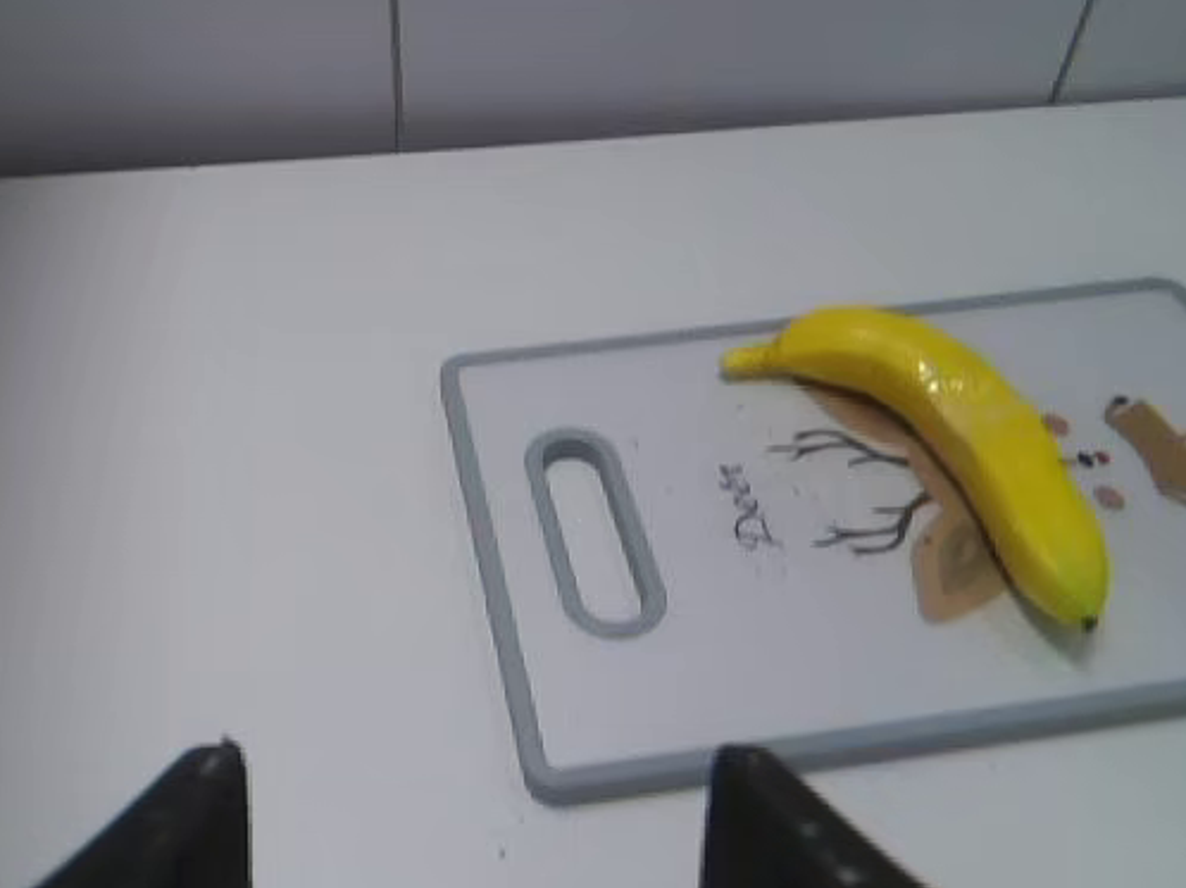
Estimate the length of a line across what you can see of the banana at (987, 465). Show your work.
Real size ≈ 16.3 cm
Edge pixels: (794, 322), (1106, 553)
Apparent size = √((1106 − 794)² + (553 − 322)²) = 388 px
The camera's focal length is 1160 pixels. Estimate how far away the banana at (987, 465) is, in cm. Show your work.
Distance = focal length × real size / apparent size = 1160 × 16.3 / 388 = 48.7 cm
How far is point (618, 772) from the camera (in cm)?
39.8
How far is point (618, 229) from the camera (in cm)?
62.7
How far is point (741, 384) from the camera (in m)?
0.530
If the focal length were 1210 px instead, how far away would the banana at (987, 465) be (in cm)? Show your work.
Distance = focal length × real size / apparent size = 1210 × 16.3 / 388 = 50.8 cm
